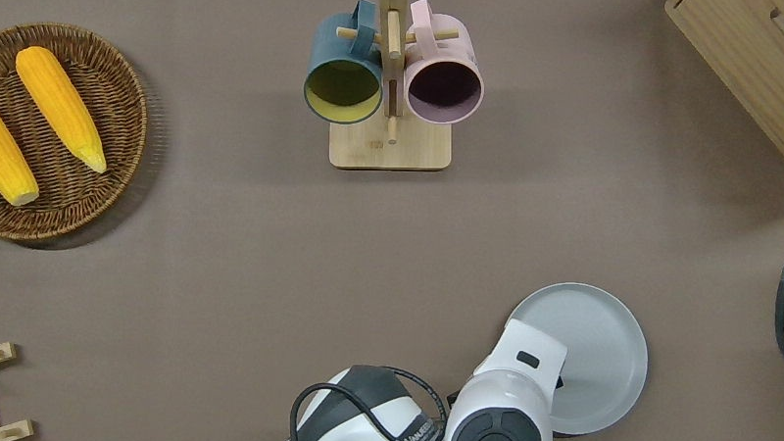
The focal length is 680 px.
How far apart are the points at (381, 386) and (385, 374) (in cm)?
1.5
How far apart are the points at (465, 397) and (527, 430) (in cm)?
6.2
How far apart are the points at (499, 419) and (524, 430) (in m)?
0.02
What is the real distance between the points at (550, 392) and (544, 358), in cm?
3.2
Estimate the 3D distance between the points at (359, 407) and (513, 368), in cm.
16.3
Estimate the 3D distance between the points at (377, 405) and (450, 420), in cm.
6.7
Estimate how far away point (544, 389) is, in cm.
63.5
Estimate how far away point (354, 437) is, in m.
0.54
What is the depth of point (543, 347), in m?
0.65
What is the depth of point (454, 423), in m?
0.52
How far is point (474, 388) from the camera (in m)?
0.56
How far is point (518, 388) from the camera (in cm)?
55.5
